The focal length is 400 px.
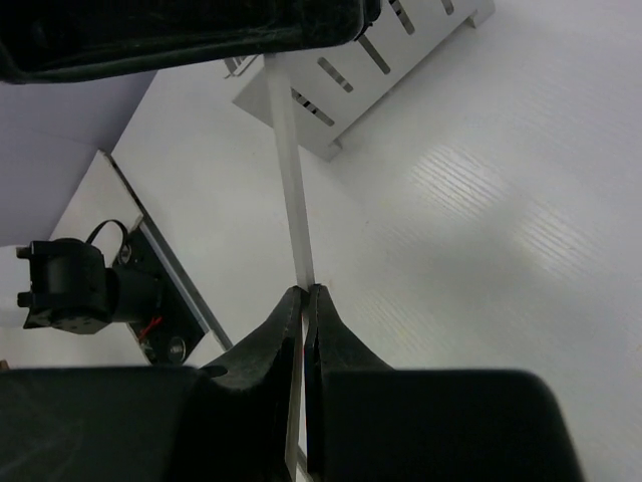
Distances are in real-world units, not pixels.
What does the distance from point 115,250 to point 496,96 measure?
0.499 metres

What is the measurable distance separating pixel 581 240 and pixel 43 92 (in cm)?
65.4

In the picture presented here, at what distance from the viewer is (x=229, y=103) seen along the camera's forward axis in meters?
0.470

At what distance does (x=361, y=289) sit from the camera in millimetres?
338

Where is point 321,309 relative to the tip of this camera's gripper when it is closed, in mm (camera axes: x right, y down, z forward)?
(5, 0, -34)

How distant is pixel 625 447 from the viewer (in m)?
0.229

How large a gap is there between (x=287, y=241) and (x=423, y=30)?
0.215 meters

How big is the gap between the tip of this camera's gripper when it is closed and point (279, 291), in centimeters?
24.1

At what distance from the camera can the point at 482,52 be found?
1.030 feet

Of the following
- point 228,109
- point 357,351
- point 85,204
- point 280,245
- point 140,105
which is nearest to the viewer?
point 357,351

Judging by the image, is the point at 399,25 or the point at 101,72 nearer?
the point at 101,72

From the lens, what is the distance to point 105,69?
0.094m

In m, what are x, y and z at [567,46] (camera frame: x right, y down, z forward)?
(0.175, -0.141, 0.281)

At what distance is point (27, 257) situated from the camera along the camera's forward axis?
0.355 metres

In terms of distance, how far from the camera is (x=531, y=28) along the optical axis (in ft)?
0.972

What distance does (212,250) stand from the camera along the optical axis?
0.445 metres

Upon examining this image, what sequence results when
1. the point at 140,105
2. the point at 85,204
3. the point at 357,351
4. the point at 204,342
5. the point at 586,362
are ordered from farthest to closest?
the point at 85,204
the point at 140,105
the point at 204,342
the point at 586,362
the point at 357,351

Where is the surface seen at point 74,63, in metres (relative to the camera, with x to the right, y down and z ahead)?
(-0.059, -0.043, 0.093)

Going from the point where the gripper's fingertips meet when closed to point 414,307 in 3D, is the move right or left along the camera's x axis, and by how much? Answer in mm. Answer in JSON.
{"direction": "right", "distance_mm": 77}

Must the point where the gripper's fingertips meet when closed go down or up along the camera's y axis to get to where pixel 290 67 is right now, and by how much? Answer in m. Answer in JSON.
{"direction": "up", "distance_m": 0.140}

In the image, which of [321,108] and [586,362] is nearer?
[586,362]

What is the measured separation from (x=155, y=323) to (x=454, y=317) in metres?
0.342

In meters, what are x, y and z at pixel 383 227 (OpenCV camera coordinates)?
(0.051, -0.014, 0.337)

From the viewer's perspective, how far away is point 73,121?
58.4 centimetres

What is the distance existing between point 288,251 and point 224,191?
121 millimetres

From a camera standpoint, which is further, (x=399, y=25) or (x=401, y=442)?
(x=399, y=25)

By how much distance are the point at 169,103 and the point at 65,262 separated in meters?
0.269
